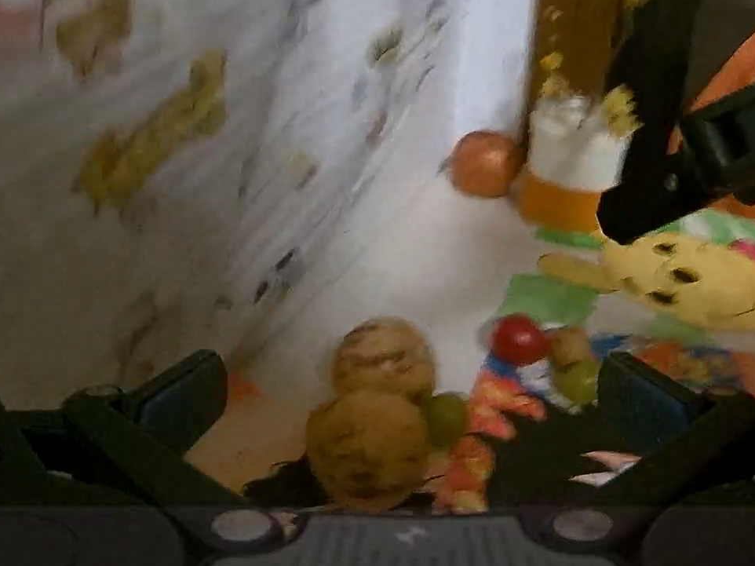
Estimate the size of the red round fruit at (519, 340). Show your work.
True span ≈ 3.0 cm
Opposite edges: (500, 360), (536, 324)
Span in the image = sqrt((536 - 500)^2 + (360 - 324)^2) = 51 px
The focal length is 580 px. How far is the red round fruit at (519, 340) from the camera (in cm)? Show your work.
Depth = focal length * true span / span in the image = 580 * 3.0 / 51 = 34.1 cm
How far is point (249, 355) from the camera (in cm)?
30.8
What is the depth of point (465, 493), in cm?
25.0
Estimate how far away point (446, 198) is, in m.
0.542
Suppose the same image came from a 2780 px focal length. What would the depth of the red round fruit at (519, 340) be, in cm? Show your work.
Depth = focal length * true span / span in the image = 2780 * 3.0 / 51 = 163.5 cm
